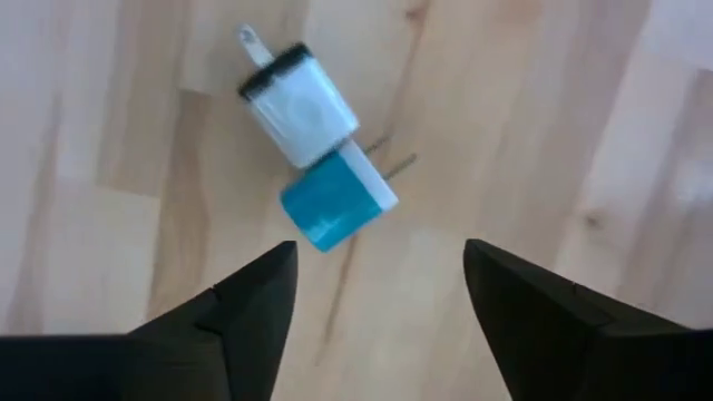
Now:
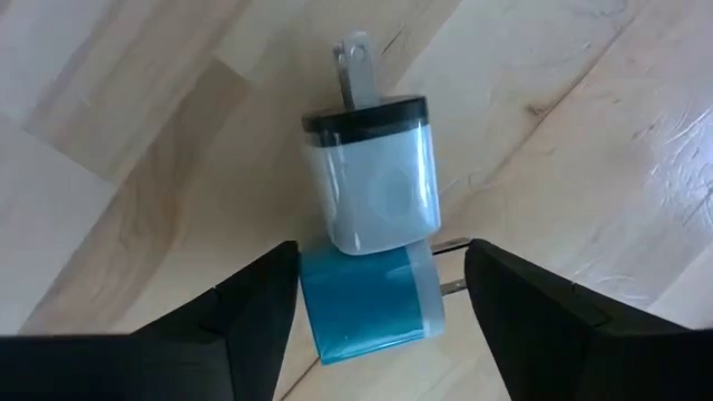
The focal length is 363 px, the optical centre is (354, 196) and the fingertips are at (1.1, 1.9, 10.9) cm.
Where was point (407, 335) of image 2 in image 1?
[369, 213]
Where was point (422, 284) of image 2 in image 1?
[362, 174]
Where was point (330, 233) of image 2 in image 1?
[286, 160]
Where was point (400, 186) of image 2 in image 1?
[310, 106]
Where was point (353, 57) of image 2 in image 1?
[244, 40]
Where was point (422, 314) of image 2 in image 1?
[373, 196]
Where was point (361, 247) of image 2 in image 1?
[307, 160]
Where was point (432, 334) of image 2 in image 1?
[389, 207]
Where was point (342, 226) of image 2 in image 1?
[290, 149]
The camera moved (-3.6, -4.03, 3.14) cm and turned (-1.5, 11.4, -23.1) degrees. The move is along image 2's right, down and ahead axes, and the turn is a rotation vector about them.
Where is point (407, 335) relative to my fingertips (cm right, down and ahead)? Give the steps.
Same point in image 1: (369, 213)
Lens distortion: small
Without the rotation = (369, 213) rotated by (1.5, -11.4, 23.1) degrees = (292, 194)
Parallax in y = 194 - 335 = -141 px
Pixels from centre = 194 - 196 = -2 px
Depth = (focal length * move down - pixels from centre * move ahead) / parallax = (363 * (-4.03) - (-2) * 3.14) / (-141) = (-1462.89 - (-6.28)) / (-141) = -1456.61 / (-141) = 10.3 cm
Right of the camera = (x - centre x) * depth / focal length = (407 - 354) * 10.3 / 363 = 1.5 cm
Down from the camera = (y - centre y) * depth / focal length = (335 - 196) * 10.3 / 363 = 3.9 cm
Offset = (right, down, depth) - fingertips = (1.5, 3.9, 10.3) - (1.1, 1.9, 10.9) = (0.4, 2.0, -0.6) cm
Would closing now pinch that exact spot? maybe
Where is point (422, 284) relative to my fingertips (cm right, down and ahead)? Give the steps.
Same point in image 1: (362, 174)
Lens distortion: small
Without the rotation = (362, 174) rotated by (1.5, -11.4, 23.1) degrees = (301, 155)
Parallax in y = 155 - 284 = -129 px
Pixels from centre = 155 - 196 = -41 px
Depth = (focal length * move down - pixels from centre * move ahead) / parallax = (363 * (-4.03) - (-41) * 3.14) / (-129) = (-1462.89 - (-128.74)) / (-129) = -1334.15 / (-129) = 10.3 cm
Right of the camera = (x - centre x) * depth / focal length = (422 - 354) * 10.3 / 363 = 1.9 cm
Down from the camera = (y - centre y) * depth / focal length = (284 - 196) * 10.3 / 363 = 2.5 cm
Offset = (right, down, depth) - fingertips = (1.9, 2.5, 10.3) - (1.1, 1.9, 10.9) = (0.8, 0.6, -0.6) cm
Would closing now pinch that exact spot? yes
